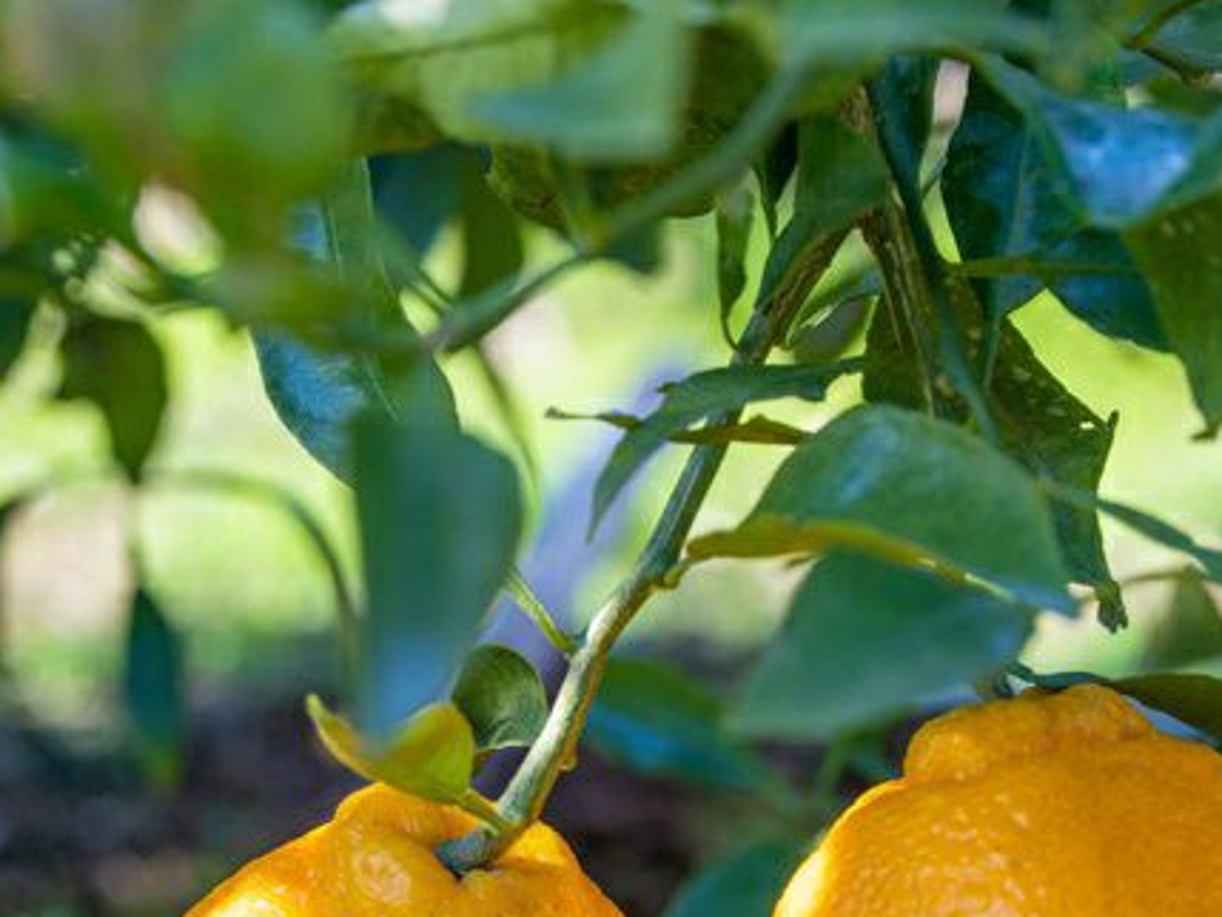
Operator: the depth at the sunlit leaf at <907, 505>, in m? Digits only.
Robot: 0.453
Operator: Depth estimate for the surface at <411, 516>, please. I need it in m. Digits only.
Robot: 0.410
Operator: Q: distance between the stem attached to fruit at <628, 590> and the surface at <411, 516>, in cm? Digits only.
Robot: 11.1
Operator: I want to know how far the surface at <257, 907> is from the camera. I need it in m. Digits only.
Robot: 0.570
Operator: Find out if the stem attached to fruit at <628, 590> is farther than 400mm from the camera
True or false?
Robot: True
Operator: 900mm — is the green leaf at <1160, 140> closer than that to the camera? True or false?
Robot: True
